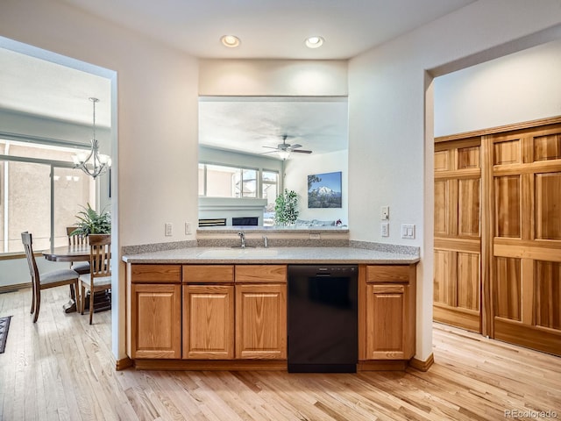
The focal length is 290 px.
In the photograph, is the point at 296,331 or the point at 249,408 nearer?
the point at 249,408

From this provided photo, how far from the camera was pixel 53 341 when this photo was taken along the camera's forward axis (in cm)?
272

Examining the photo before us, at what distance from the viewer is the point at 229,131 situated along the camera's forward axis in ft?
18.3

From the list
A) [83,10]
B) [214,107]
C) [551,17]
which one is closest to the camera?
[551,17]

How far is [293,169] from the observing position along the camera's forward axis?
8.70 meters

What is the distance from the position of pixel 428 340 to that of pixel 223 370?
5.41 ft

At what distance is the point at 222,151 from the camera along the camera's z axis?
720cm

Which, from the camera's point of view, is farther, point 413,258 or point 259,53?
point 259,53

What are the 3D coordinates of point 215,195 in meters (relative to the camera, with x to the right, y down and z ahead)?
(-1.66, -0.39, 7.29)

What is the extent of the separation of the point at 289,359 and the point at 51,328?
2617mm

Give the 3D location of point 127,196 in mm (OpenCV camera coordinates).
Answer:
(-1239, -110, 2320)

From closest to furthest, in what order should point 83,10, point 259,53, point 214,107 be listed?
point 83,10
point 259,53
point 214,107

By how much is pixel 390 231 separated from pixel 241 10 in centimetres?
207

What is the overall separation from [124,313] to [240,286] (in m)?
0.99

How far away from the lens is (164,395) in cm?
193

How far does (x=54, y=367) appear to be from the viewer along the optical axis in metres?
2.27

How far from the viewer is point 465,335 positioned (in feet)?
9.32

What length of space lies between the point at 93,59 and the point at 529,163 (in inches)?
145

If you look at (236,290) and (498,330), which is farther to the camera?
(498,330)

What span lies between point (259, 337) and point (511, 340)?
7.76 feet

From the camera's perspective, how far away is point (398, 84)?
240 centimetres

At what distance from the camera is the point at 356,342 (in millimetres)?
2178

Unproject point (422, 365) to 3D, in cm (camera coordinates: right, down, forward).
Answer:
(111, 121, 224)
